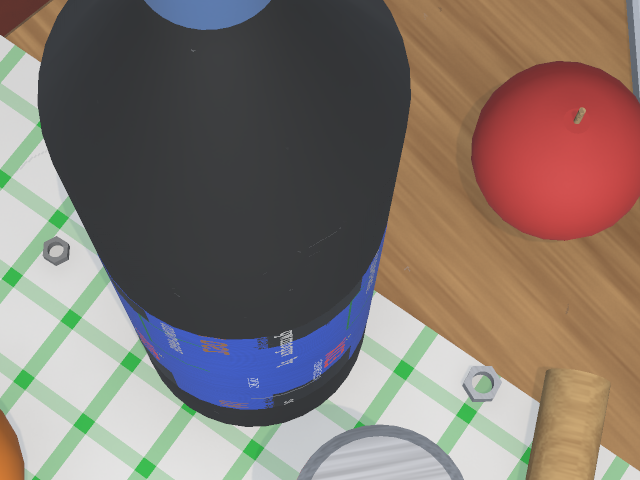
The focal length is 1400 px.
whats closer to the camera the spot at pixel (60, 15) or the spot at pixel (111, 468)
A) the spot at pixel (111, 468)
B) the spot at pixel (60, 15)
B
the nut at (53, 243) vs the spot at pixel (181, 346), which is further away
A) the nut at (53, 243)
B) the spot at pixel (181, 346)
A
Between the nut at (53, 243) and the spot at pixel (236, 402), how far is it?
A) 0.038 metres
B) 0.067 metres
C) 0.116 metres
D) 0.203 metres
C
